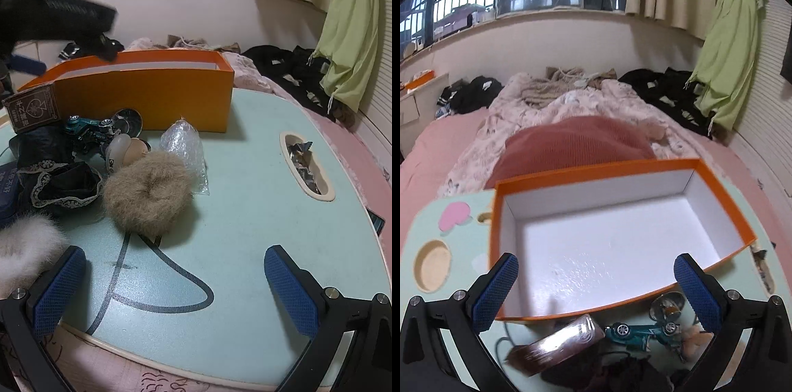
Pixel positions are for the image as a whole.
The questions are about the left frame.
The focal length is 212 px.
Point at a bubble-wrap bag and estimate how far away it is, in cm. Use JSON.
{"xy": [185, 146], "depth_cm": 14.9}
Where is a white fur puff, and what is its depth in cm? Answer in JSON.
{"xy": [20, 249], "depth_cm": 8.5}
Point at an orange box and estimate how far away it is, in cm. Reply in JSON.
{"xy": [141, 91], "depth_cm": 18.3}
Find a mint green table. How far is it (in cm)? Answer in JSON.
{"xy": [260, 228], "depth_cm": 13.1}
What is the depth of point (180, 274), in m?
0.110
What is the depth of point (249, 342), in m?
0.081
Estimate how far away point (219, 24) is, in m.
1.006
